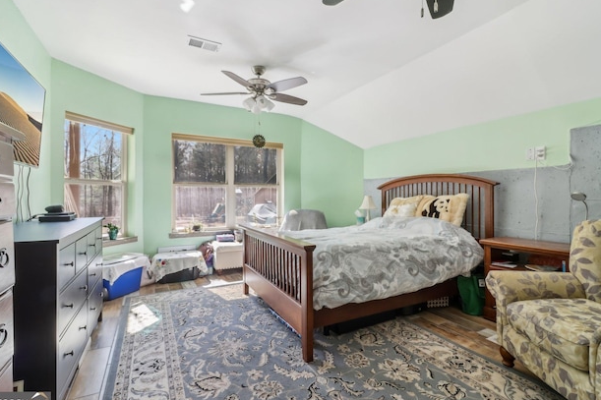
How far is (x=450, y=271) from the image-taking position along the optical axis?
2714mm

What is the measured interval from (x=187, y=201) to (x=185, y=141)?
0.97 m

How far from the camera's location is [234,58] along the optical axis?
10.1 ft

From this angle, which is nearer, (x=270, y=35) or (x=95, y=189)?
(x=270, y=35)

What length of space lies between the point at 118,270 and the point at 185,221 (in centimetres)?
143

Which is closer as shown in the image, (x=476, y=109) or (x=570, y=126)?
(x=570, y=126)

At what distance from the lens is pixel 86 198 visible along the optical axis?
3726 millimetres

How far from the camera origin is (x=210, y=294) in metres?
3.45

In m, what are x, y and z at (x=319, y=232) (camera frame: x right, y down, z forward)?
(0.21, 0.37, 3.33)

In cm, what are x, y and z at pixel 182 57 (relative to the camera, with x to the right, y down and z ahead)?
(-124, -149, 307)

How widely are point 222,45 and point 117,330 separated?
2.77 metres

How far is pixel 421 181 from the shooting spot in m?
3.87

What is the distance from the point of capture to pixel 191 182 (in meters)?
4.71

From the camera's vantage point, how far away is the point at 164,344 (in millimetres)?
2292

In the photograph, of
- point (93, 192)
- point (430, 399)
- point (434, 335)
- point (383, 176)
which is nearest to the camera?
point (430, 399)

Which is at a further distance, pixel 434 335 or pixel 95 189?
pixel 95 189

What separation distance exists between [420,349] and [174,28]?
330 cm

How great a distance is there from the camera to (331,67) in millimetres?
3228

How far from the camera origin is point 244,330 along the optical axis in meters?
2.51

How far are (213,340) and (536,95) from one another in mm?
3594

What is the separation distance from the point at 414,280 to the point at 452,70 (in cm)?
210

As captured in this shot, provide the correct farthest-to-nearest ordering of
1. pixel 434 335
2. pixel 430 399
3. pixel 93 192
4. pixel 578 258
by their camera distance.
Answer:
pixel 93 192
pixel 434 335
pixel 578 258
pixel 430 399

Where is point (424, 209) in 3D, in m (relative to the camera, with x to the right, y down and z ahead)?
(1.50, 0.12, 3.50)
